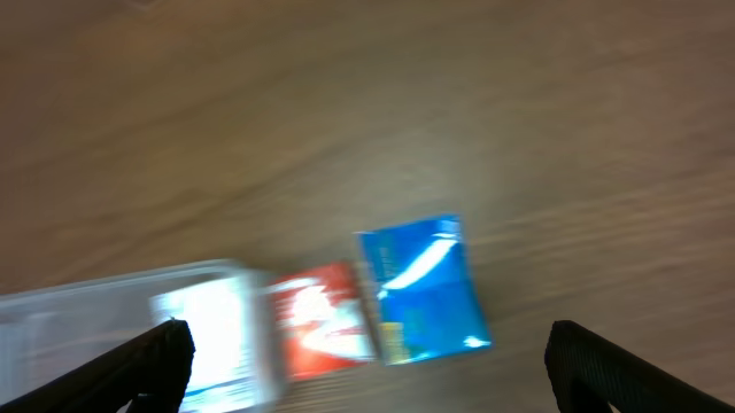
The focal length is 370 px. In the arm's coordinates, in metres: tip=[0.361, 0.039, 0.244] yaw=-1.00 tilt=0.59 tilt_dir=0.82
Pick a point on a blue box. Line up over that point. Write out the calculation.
Blue box: at (432, 320)
Going straight down, the gripper lands at: (407, 283)
Gap right in the image ≈ 0.020 m
Gap up in the image ≈ -0.030 m
Image right, in the arm's axes = (cos(yaw), sin(yaw)) = (cos(-1.00), sin(-1.00)) = (0.540, -0.841)
Image up, in the arm's axes = (-sin(yaw), cos(yaw)) = (0.841, 0.540)
Move = gap right * image right + gap up * image up = 0.020 * (0.540, -0.841) + (-0.030) * (0.841, 0.540) = (-0.014, -0.033) m
Goal = tip + move = (0.361, 0.039) + (-0.014, -0.033) = (0.347, 0.006) m
Length of the move = sqrt((-0.014)^2 + (-0.033)^2) = 0.036 m
Lined up before the move (within 0.02 m)? 0.036 >= 0.02, so no
